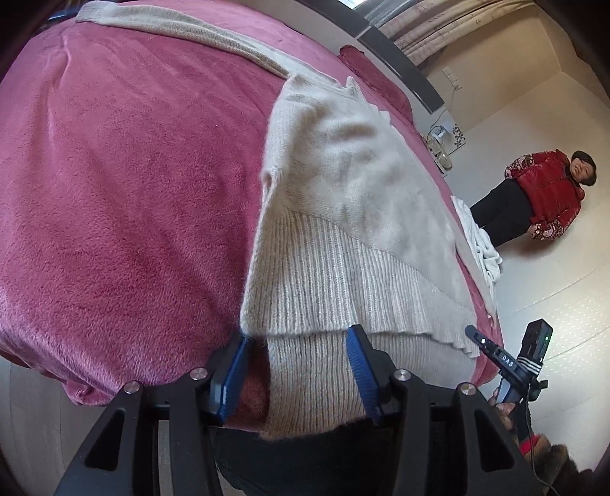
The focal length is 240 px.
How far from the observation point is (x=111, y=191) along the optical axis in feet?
0.30

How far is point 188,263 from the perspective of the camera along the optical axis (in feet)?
0.36

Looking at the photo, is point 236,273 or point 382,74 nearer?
point 236,273

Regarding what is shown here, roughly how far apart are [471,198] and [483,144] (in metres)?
0.64

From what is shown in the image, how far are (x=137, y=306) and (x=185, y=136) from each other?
12.0cm

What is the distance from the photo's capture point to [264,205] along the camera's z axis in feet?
0.46

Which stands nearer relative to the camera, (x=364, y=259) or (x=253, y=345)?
(x=253, y=345)

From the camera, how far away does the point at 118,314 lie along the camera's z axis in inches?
3.08

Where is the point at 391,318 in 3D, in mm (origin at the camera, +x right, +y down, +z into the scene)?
(73, 43, 174)

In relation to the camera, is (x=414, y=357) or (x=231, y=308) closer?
(x=231, y=308)

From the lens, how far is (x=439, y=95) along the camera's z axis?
1362 mm

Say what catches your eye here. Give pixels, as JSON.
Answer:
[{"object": "red jacket", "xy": [545, 190]}]

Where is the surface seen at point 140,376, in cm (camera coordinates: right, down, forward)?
(-6.8, 4.7, 7.5)

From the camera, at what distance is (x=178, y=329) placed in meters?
0.10

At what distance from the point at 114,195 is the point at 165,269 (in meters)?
0.05

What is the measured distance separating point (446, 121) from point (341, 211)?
7.382ft

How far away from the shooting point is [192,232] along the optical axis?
11.6 centimetres

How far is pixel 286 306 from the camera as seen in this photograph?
0.13 metres
